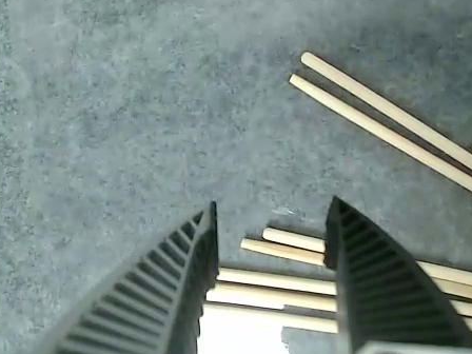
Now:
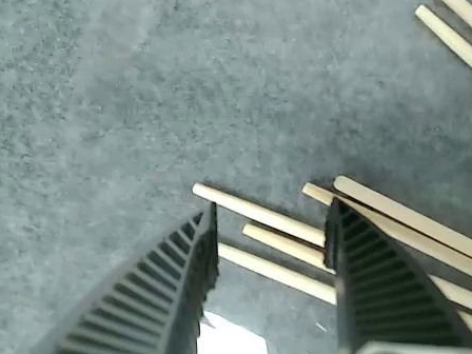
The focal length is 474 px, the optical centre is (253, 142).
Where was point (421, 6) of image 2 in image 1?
[293, 75]
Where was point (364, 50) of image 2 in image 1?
[260, 119]
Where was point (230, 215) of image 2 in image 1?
hidden
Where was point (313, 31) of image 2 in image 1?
[216, 112]
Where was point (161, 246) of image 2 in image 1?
on the gripper
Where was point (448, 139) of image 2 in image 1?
[342, 176]
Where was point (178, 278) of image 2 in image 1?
on the gripper
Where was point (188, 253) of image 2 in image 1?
on the gripper
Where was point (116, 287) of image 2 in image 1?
on the gripper
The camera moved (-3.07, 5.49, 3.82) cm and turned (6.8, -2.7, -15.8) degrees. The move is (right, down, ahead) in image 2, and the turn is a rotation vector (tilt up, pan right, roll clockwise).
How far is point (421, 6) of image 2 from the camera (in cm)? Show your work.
Match in image 1: (293, 75)
Lens distortion: small
With the camera's turn undone = (293, 75) rotated by (-6.8, 2.7, 15.8) degrees = (324, 147)
Shift in y = 147 - 6 = 141 px
Pixels from centre = 147 - 142 = 5 px
Depth = (focal length × move down - pixels from centre × move ahead) / shift = (474 × 5.49 - 5 × 3.82) / 141 = (2602.26 - 19.1) / 141 = 2583.16 / 141 = 18.3 cm
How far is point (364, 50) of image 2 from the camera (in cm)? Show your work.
Match in image 1: (260, 119)
Lens distortion: small
With the camera's turn undone = (260, 119) rotated by (-6.8, 2.7, 15.8) degrees = (280, 181)
Shift in y = 181 - 50 = 131 px
Pixels from centre = 181 - 142 = 39 px
Depth = (focal length × move down - pixels from centre × move ahead) / shift = (474 × 5.49 - 39 × 3.82) / 131 = (2602.26 - 148.98) / 131 = 2453.28 / 131 = 18.7 cm
